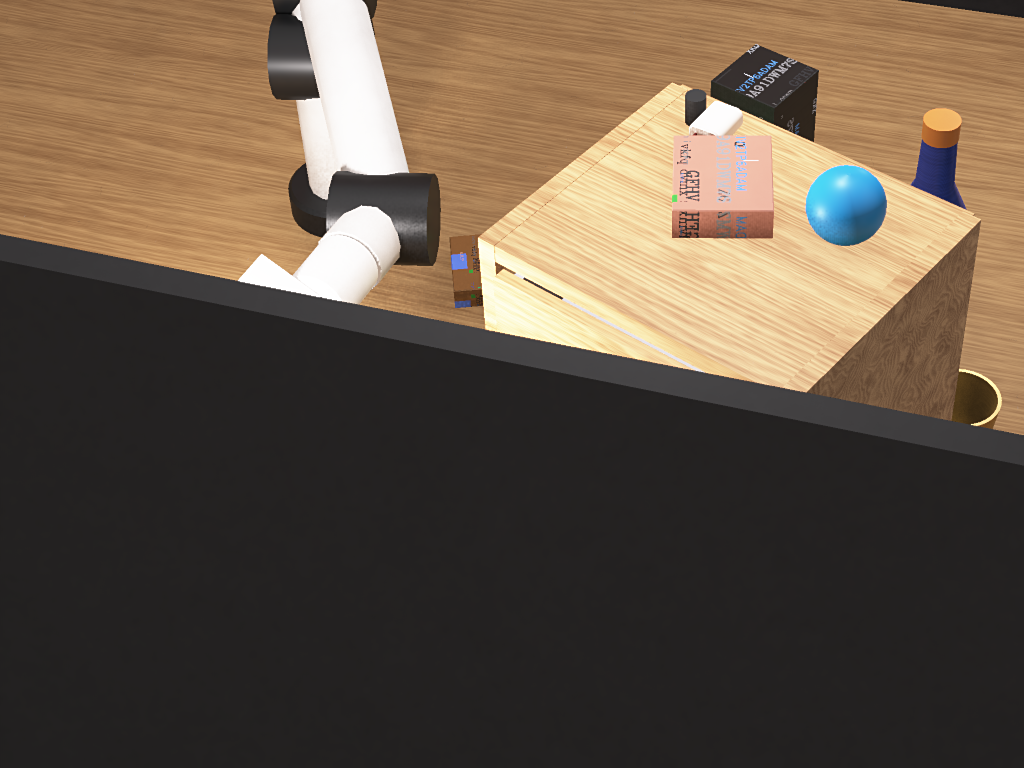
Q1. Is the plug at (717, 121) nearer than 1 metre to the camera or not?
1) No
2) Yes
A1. 1

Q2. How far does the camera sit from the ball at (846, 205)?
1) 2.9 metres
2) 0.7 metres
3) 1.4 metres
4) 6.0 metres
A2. 3

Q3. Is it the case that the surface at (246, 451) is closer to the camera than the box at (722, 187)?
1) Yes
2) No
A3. 1

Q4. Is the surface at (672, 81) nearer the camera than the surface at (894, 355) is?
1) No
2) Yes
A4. 1

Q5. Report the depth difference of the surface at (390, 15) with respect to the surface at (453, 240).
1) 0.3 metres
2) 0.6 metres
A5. 1

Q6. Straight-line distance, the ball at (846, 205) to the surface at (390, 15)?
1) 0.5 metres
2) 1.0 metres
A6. 2

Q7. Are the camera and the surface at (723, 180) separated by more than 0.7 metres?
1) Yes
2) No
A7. 1

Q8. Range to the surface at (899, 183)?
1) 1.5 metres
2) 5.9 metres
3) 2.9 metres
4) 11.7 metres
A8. 1

